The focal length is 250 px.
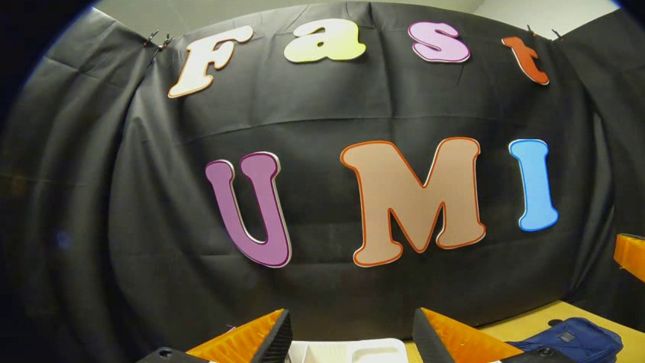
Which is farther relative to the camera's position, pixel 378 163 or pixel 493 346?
pixel 378 163

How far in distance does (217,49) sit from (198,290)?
0.935m

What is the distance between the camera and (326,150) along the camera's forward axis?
0.587m

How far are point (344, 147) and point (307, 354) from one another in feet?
1.717

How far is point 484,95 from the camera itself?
548 mm

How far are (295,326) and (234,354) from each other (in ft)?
2.158

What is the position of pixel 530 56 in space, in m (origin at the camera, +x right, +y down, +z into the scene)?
(0.717, -0.567, 0.532)

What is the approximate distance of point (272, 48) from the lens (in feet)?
2.243

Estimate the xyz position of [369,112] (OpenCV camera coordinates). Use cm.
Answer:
(11.3, -20.0, 59.1)

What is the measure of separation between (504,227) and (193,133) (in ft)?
3.100

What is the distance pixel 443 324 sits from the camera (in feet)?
0.322

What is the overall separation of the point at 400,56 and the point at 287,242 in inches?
25.46

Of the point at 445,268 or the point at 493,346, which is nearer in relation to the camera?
the point at 493,346

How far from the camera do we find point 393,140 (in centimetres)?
56.7

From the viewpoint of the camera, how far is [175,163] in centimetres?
65.7

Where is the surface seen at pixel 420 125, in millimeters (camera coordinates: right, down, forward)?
(238, -164, 562)

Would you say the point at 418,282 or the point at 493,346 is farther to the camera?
the point at 418,282

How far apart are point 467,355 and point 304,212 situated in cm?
52.9

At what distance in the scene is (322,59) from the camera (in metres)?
0.647

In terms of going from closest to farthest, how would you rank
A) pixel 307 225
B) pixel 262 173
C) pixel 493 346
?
1. pixel 493 346
2. pixel 262 173
3. pixel 307 225

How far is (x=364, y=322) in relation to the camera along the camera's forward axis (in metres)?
0.558

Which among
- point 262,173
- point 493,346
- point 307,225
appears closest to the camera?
point 493,346

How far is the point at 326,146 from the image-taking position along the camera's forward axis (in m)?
0.589
